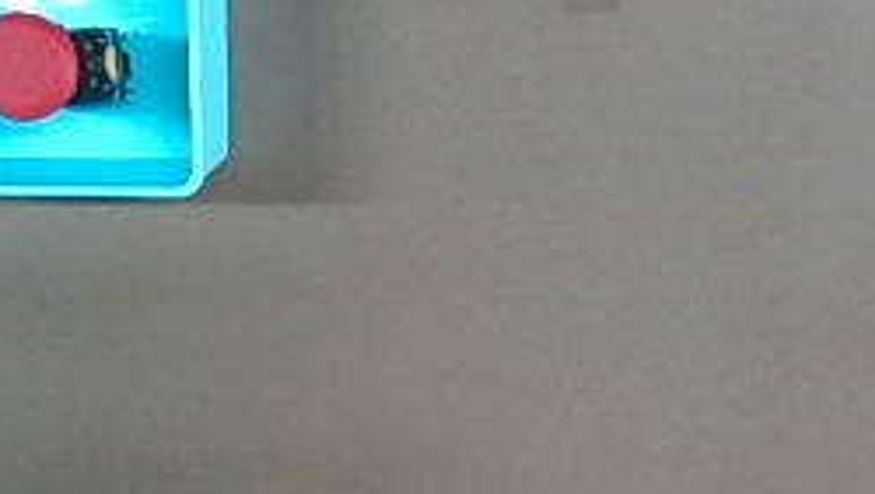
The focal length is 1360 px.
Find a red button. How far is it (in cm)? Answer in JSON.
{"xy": [19, 57], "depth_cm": 47.7}
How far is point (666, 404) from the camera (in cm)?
58.6
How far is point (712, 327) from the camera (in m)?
0.58
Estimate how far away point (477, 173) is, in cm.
56.9
